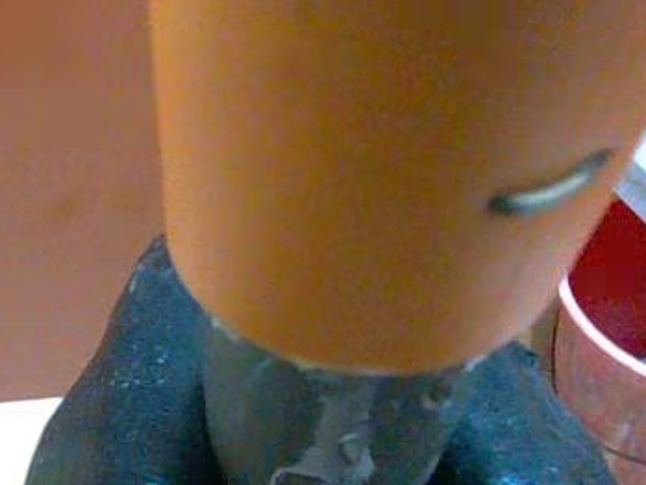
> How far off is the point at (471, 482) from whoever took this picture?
I'd estimate 6.2cm.
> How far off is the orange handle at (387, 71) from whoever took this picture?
I'd estimate 4.3cm.
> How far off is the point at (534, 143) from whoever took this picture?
I'd estimate 4.7cm.
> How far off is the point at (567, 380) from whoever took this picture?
I'd estimate 73.8cm.
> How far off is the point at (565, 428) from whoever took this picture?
I'd estimate 6.6cm.
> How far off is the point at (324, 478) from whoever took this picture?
I'd estimate 6.0cm.
